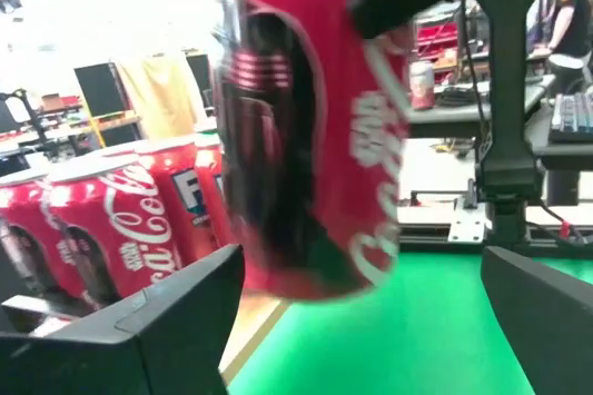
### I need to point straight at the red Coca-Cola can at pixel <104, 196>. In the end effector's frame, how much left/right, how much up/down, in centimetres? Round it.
It's 15 cm left and 2 cm down.

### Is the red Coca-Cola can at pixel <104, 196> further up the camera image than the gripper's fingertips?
Yes.

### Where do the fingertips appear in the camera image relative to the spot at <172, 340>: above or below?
In the camera image, the fingertips are above the spot at <172, 340>.

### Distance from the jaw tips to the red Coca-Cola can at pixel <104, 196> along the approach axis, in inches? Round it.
Roughly 4 in ahead of the tips.

